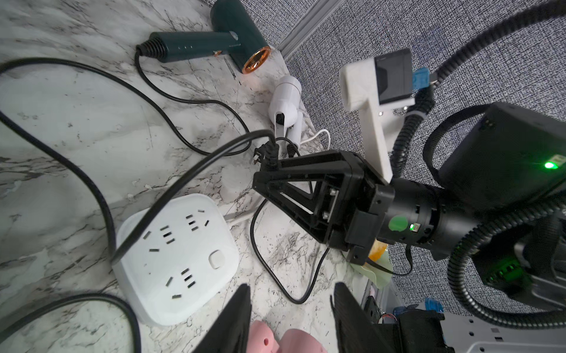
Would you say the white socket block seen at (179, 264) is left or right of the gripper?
Left, I think.
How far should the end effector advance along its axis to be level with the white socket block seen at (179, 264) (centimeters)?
6 cm.
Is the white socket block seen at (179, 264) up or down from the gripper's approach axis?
You'd move down.
